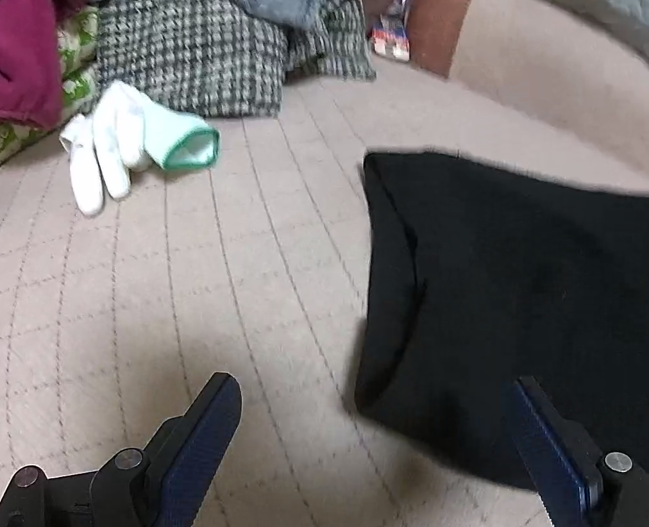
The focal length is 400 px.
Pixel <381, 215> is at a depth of 270 millimetres.
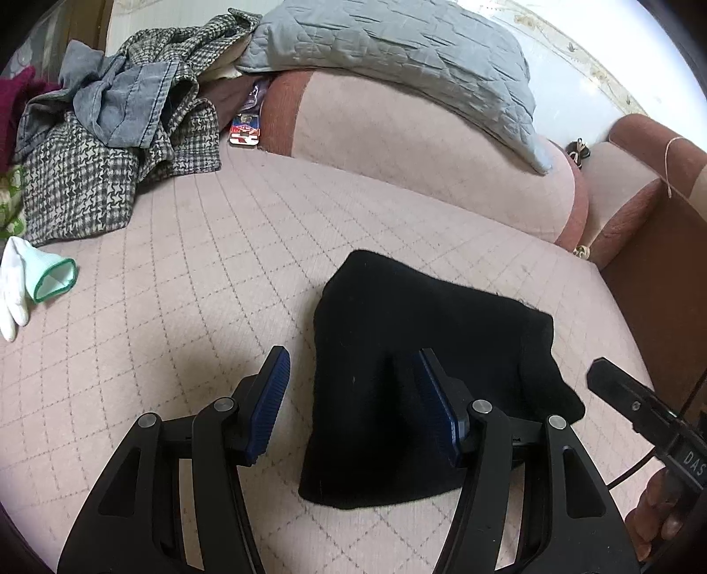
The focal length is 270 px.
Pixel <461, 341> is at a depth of 159 millimetres.
